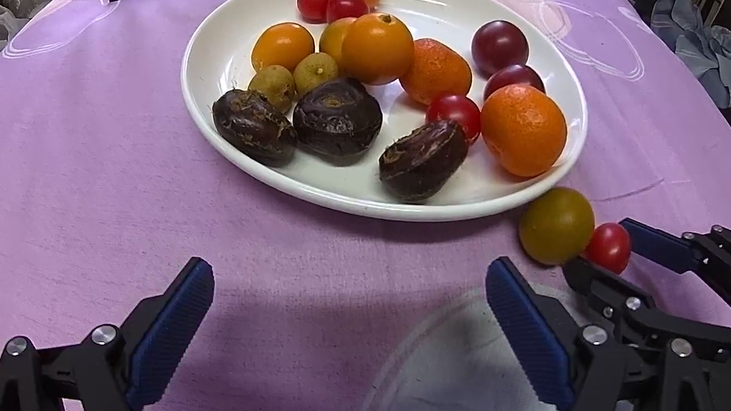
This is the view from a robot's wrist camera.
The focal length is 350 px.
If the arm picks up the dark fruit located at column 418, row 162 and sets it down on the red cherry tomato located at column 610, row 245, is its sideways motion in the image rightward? Yes
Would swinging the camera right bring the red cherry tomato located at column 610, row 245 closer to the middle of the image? Yes
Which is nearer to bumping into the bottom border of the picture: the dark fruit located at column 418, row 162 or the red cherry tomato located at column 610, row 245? The red cherry tomato
